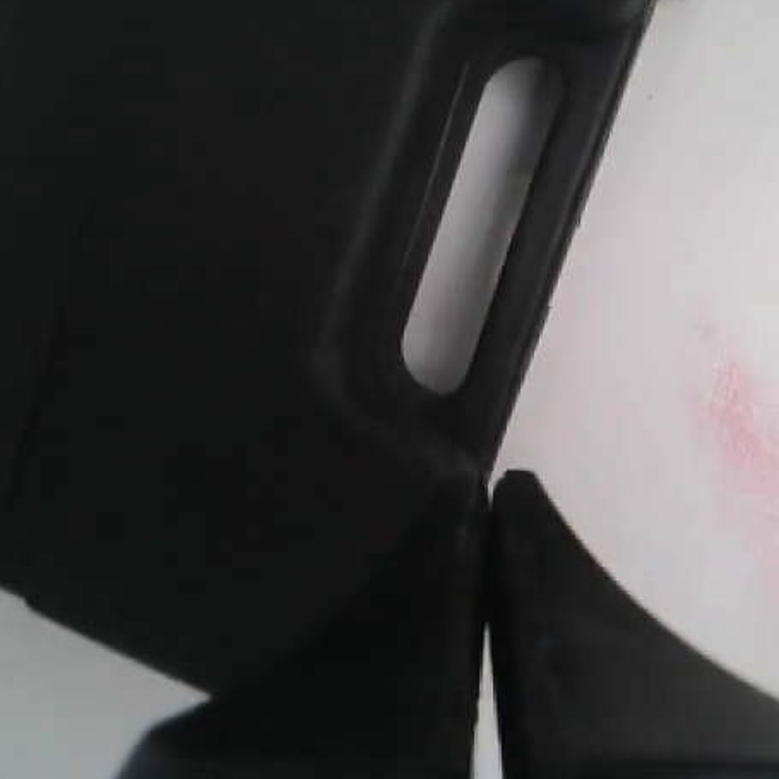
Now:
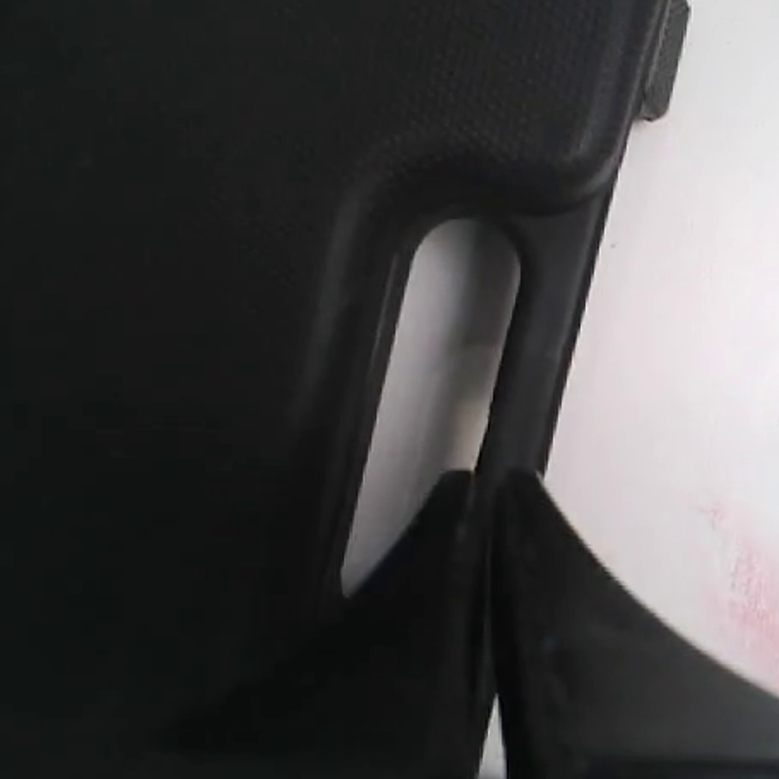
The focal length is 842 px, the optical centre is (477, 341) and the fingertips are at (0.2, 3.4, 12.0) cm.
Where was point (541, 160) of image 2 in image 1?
out of view
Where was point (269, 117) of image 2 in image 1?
out of view
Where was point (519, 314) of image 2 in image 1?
[553, 137]
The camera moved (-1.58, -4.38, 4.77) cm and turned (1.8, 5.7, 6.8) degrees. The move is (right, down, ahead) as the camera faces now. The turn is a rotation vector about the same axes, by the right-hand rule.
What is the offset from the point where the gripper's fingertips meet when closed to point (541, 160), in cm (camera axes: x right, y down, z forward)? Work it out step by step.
Same point in image 1: out of view, so can't triangulate
Depth ≈ 15.0 cm
Right of the camera = (x − centre x) × depth ÷ focal length = (541 − 477) × 15.0 ÷ 842 = 1.1 cm
Down from the camera = (y − centre y) × depth ÷ focal length = (160 − 341) × 15.0 ÷ 842 = -3.2 cm
Offset = (right, down, depth) − fingertips = (1.1, -3.2, 15.0) − (0.2, 3.4, 12.0) = (0.9, -6.6, 3.0) cm
Between the fingers? no
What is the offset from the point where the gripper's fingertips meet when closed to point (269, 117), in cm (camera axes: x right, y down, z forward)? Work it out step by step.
Same point in image 1: out of view, so can't triangulate
Depth ≈ 15.1 cm
Right of the camera = (x − centre x) × depth ÷ focal length = (269 − 477) × 15.1 ÷ 842 = -3.7 cm
Down from the camera = (y − centre y) × depth ÷ focal length = (117 − 341) × 15.1 ÷ 842 = -4.0 cm
Offset = (right, down, depth) − fingertips = (-3.7, -4.0, 15.1) − (0.2, 3.4, 12.0) = (-3.9, -7.4, 3.1) cm
Between the fingers? no
